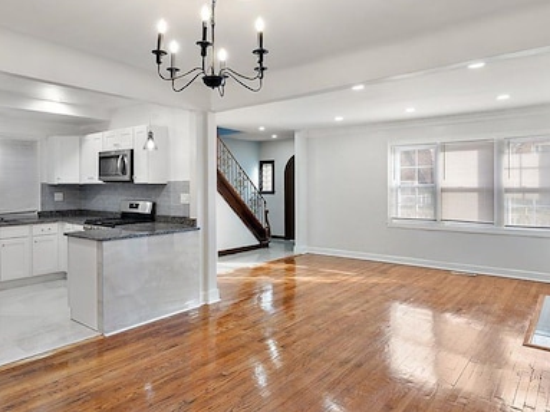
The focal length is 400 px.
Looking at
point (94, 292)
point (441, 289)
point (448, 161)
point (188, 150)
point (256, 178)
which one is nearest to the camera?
point (94, 292)

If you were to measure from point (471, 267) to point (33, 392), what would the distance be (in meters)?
6.55

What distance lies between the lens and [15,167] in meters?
5.87

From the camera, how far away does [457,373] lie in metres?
3.36

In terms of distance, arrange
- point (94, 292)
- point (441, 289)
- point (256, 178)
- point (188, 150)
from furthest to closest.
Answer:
point (256, 178), point (441, 289), point (188, 150), point (94, 292)

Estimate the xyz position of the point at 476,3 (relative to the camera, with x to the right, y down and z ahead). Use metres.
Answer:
(1.34, -1.37, 2.78)

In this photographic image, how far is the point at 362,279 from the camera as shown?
256 inches

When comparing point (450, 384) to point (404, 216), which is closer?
point (450, 384)

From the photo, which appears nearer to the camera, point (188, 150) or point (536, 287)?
point (188, 150)

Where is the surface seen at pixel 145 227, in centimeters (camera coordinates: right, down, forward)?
(-158, 26, 473)

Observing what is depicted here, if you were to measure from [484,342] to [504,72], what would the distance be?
2.73 meters

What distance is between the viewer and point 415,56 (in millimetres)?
3350

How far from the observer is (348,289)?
19.2 ft

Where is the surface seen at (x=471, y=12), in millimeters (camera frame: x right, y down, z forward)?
(1372, -1372, 2911)

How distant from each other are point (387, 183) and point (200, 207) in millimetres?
4198

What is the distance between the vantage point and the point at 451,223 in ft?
23.7

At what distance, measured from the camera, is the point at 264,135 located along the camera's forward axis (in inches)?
378

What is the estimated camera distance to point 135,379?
9.86ft

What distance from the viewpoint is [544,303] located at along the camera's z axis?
5305 mm

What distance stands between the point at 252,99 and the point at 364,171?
4108mm

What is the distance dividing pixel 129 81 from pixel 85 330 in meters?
2.58

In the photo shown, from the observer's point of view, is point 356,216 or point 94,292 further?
point 356,216

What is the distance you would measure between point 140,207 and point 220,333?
95.8 inches
